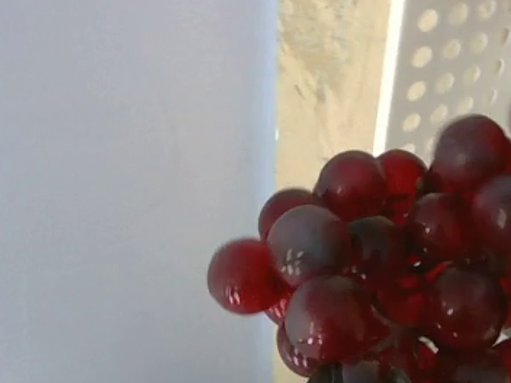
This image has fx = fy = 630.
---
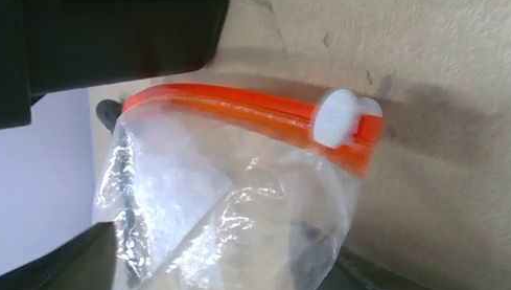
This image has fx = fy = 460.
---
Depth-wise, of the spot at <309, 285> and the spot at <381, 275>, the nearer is the spot at <381, 275>.
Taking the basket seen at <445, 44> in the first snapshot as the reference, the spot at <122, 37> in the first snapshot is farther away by 189 mm.
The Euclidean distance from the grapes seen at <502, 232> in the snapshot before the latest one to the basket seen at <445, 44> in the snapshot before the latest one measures 131 mm.
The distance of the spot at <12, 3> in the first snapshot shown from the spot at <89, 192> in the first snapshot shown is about 144 mm.
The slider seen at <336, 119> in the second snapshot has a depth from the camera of 115 mm.
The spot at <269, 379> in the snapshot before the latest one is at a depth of 760 mm.
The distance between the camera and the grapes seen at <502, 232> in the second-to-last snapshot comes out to 130 mm.
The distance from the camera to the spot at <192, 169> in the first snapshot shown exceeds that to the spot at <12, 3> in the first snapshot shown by 134 mm.
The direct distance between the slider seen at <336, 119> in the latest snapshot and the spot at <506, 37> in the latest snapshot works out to 40 mm.
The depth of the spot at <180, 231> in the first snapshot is 551 mm.
